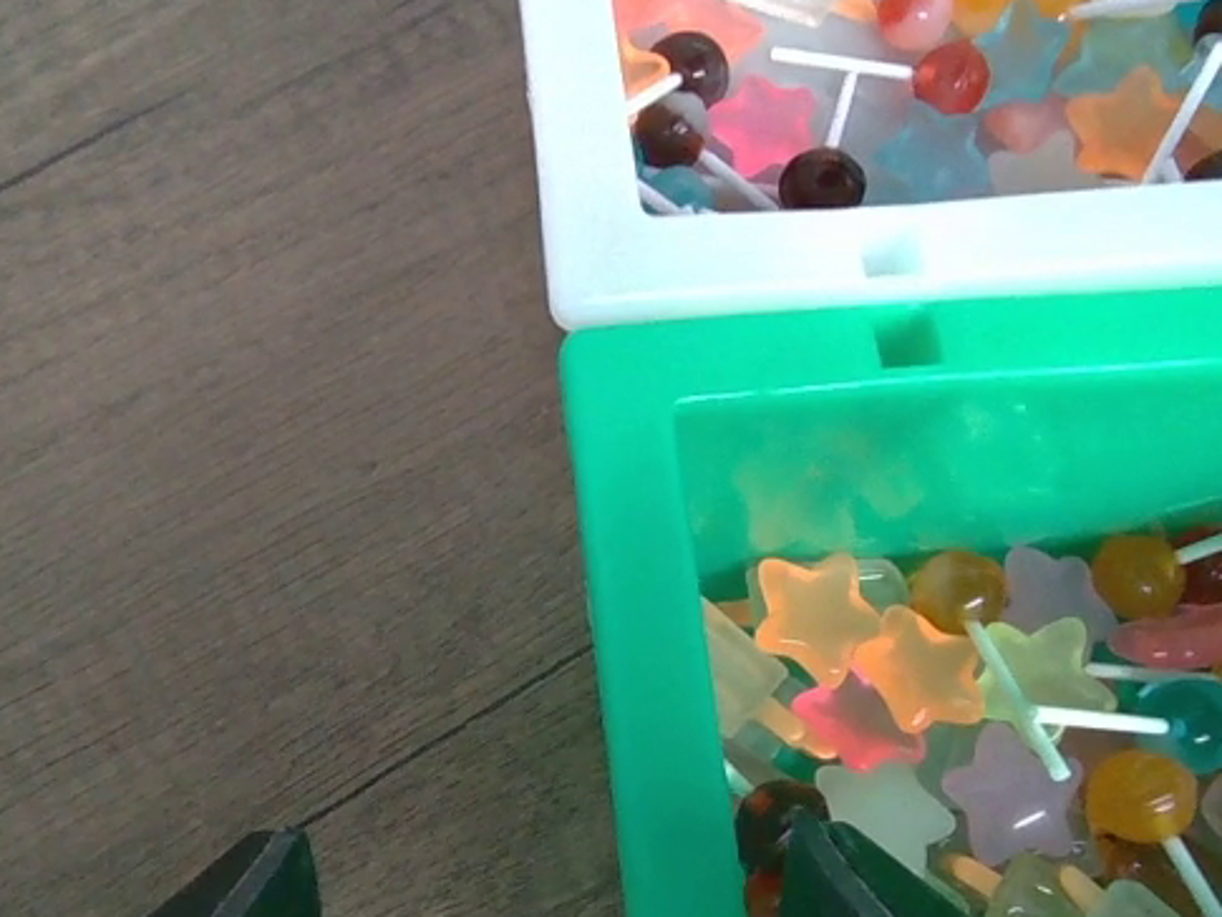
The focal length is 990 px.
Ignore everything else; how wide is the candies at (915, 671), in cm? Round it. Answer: ~2 centimeters
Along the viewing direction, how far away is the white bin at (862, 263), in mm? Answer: ~101 millimeters
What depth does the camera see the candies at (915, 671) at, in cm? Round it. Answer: ~15 centimeters
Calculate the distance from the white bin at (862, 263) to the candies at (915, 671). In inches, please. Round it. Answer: ~3 inches
